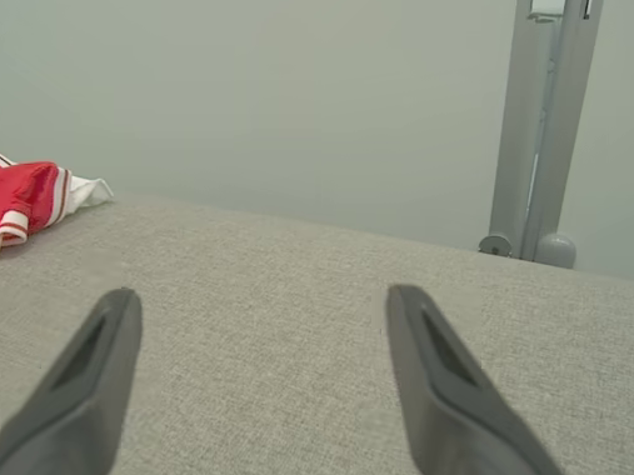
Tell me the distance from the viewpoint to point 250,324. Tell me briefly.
Around 334 mm.

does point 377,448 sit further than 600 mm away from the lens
no

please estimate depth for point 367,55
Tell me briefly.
It's about 695 mm away.

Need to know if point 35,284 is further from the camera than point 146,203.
no

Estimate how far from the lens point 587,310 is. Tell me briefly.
Estimated at 363 mm.

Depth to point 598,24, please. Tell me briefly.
Approximately 613 mm.

